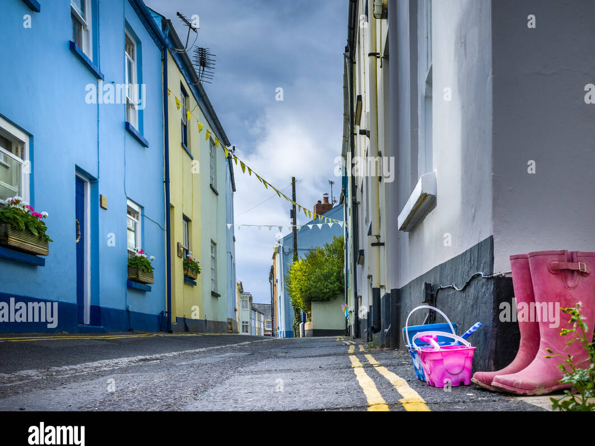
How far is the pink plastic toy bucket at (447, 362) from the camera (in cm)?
323.2
